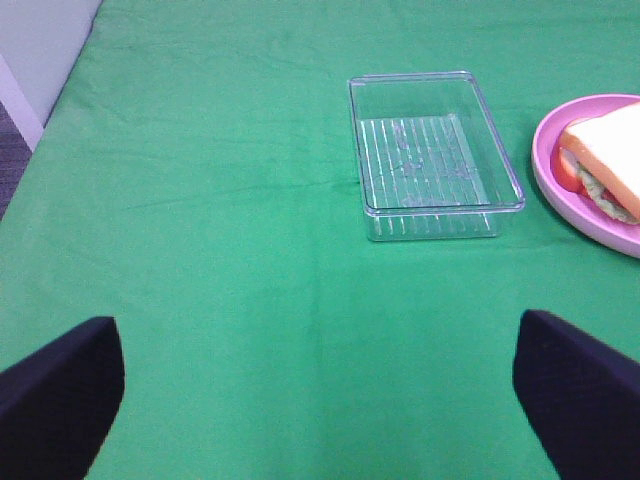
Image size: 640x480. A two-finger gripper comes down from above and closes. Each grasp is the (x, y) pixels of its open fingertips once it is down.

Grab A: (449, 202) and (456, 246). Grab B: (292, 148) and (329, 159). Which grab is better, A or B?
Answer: A

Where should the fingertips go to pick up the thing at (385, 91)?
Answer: [[334, 132], [370, 144]]

